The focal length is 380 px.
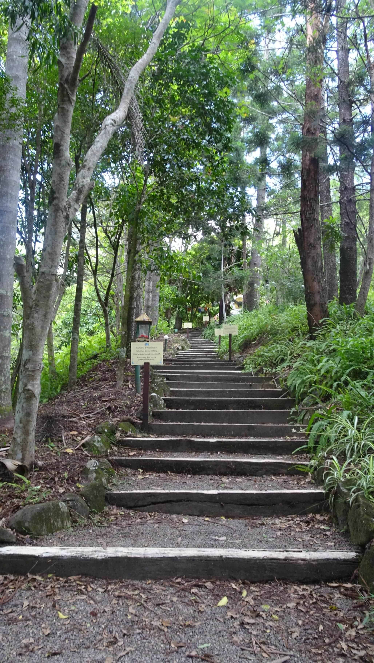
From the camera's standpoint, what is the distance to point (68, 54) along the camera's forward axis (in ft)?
11.0

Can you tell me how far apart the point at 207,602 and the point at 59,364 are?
6.79 metres

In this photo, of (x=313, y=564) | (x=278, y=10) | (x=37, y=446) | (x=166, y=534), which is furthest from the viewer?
(x=278, y=10)

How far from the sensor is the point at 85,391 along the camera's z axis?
20.1ft

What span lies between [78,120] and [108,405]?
4.51m

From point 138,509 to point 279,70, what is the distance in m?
8.25

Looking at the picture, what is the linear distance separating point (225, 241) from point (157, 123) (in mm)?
2629

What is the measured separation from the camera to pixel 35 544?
2.52 meters

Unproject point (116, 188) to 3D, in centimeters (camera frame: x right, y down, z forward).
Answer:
(-132, -271, 724)

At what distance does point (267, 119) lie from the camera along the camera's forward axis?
952 centimetres

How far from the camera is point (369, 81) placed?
688 cm

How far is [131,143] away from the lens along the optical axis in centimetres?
561

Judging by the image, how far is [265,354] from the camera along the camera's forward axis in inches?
280

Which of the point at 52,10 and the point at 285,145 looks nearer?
the point at 52,10

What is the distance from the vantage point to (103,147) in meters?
3.71

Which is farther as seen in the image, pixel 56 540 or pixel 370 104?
pixel 370 104

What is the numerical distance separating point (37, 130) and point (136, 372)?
11.7 feet

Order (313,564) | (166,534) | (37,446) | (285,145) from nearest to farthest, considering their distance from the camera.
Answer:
(313,564) → (166,534) → (37,446) → (285,145)

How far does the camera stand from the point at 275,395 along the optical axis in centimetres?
590

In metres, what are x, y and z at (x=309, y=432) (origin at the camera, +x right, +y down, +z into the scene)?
(1.37, 1.13, 4.28)

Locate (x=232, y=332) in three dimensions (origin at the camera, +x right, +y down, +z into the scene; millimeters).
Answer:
(1089, 24, 9148)

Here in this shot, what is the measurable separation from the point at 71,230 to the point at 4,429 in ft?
11.7

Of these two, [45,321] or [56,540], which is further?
[45,321]
